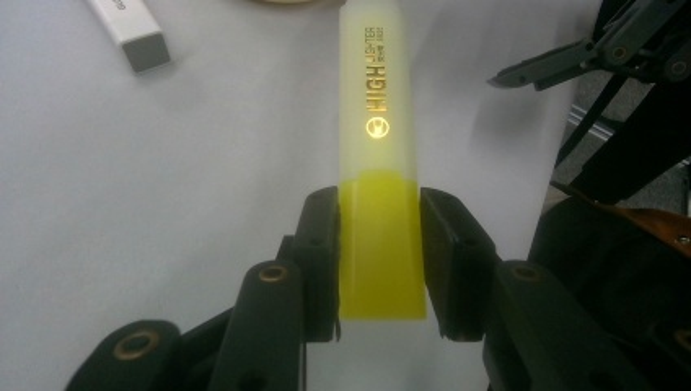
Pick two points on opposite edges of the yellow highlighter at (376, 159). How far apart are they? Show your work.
True size: about 1.9 cm
Opposite edges: (341, 159), (414, 159)
Apparent size = 414 - 341 = 73 px
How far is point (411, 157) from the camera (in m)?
0.09
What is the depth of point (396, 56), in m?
0.10
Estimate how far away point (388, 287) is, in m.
0.08
